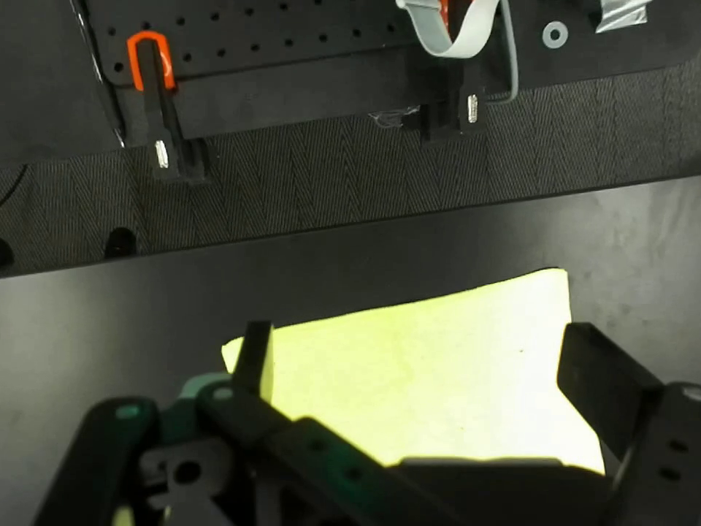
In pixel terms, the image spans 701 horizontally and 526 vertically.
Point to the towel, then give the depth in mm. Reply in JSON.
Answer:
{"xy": [445, 394], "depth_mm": 584}

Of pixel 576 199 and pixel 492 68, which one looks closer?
pixel 492 68

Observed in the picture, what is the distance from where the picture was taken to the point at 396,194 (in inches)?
48.71

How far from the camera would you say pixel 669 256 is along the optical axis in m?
0.572

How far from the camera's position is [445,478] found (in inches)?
3.66

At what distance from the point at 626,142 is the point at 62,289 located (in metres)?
1.182

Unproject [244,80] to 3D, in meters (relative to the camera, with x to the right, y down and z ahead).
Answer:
(-0.083, -0.142, 0.413)

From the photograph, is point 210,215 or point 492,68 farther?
point 210,215

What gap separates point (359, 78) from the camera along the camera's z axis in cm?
42.1

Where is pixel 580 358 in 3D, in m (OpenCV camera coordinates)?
(0.063, 0.026, 0.152)

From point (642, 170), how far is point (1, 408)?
1293mm

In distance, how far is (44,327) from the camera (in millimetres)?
540

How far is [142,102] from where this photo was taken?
1.347ft

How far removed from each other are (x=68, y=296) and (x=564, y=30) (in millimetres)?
507

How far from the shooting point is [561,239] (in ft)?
1.836

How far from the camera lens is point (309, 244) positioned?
1.775ft

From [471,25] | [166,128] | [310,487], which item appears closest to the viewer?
[310,487]

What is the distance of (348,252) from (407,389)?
163mm
